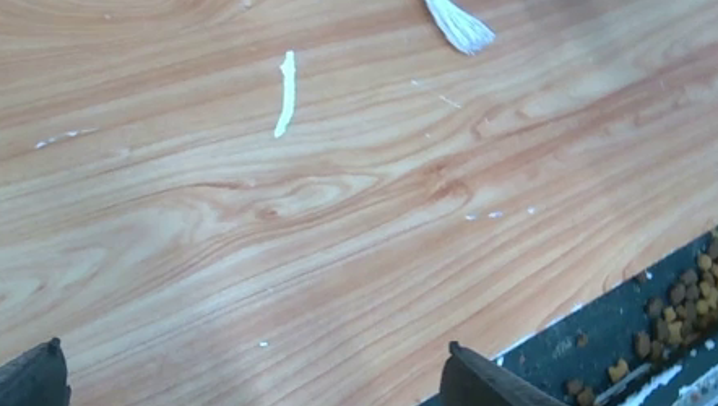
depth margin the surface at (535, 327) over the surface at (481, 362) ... 11.5 cm
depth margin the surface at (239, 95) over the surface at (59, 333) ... 5.4 cm
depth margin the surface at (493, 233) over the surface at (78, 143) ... 5.9 cm
